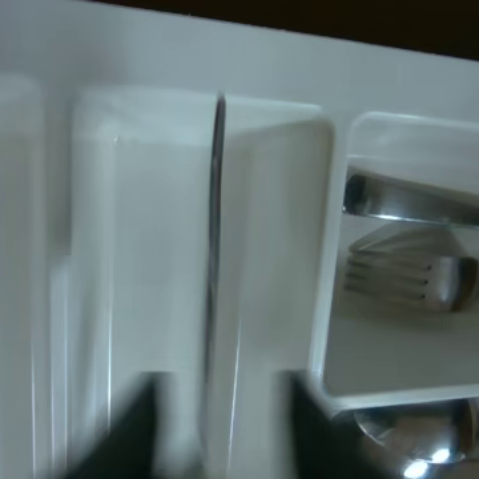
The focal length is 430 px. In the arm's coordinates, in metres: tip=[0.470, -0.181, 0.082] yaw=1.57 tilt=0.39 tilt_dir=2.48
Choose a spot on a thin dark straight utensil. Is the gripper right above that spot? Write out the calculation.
Thin dark straight utensil: pixel (216, 240)
Spot straight below the gripper: (173, 288)
Offset right in the picture ~ 0.018 m
Offset up in the picture ~ 0.020 m
Picture right, in the arm's axes = (cos(yaw), sin(yaw)) = (cos(1.57), sin(1.57)) = (0.001, 1.000)
Picture up, in the arm's axes = (-sin(yaw), cos(yaw)) = (-1.000, 0.001)
Move = offset right * picture right + offset up * picture up = 0.018 * (0.001, 1.000) + 0.020 * (-1.000, 0.001) = (-0.020, 0.018) m
New position = tip + move = (0.470, -0.181) + (-0.020, 0.018) = (0.450, -0.163) m
Distance to move = sqrt((-0.020)**2 + 0.018**2) = 0.027 m
Lined up (within 0.02 m)? 0.027 >= 0.02, so no
